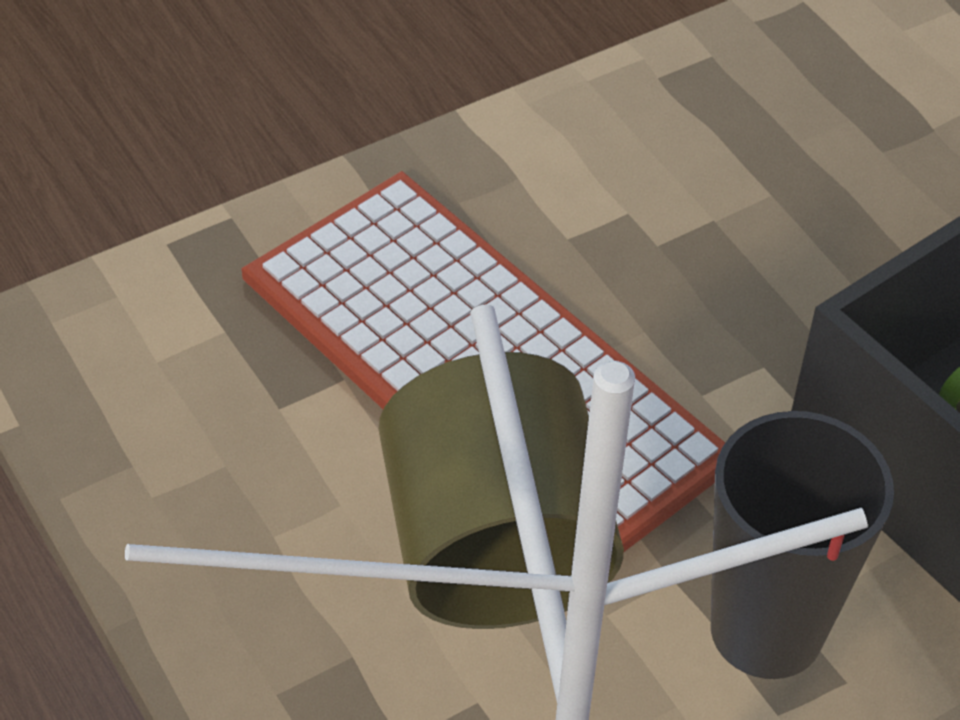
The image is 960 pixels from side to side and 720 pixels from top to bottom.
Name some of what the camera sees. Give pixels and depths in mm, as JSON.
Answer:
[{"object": "mug", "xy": [473, 486], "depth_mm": 830}]

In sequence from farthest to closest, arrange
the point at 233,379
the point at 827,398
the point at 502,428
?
the point at 233,379 > the point at 827,398 > the point at 502,428

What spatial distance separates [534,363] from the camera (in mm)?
870

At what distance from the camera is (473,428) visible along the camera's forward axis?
84.5cm

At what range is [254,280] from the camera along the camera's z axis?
4.119 feet

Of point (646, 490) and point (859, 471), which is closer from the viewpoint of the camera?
point (859, 471)

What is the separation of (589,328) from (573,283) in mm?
49

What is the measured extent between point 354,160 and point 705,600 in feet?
1.296

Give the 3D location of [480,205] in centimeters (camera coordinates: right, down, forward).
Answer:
(0.0, -10.0, 131.7)

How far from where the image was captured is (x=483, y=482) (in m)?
0.829

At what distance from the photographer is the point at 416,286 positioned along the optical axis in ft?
4.110

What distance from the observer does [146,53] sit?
2.289 m

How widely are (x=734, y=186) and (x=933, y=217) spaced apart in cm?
12.9

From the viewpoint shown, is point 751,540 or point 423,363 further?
point 423,363

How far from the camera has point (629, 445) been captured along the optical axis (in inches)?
46.45

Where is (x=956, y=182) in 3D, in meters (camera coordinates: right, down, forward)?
(0.313, -0.116, 1.341)

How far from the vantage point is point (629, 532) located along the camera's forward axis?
114.1cm

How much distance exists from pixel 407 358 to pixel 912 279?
11.68 inches
